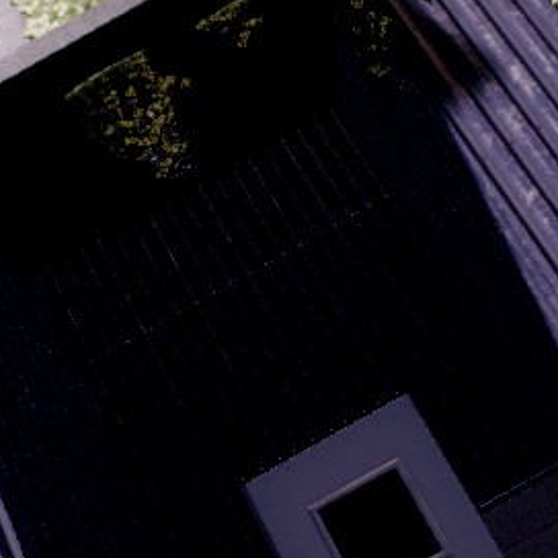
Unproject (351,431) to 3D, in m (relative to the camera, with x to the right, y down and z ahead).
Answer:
(0.57, 1.21, 5.39)

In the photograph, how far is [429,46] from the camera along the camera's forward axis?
142 inches

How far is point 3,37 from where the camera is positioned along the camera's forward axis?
3869 mm

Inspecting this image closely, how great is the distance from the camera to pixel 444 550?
5165 mm

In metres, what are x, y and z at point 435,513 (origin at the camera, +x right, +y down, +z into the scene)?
(1.19, 1.79, 5.23)

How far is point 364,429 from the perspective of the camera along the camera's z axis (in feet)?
17.7

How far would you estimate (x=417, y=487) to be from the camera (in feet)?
17.3

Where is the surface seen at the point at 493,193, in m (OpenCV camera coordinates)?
(1.12, -0.46, 3.50)

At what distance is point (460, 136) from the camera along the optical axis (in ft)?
11.5

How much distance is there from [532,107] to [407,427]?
281cm

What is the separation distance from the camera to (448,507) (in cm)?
523

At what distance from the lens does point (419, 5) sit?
12.0 feet

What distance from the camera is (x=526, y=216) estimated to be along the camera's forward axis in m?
3.40
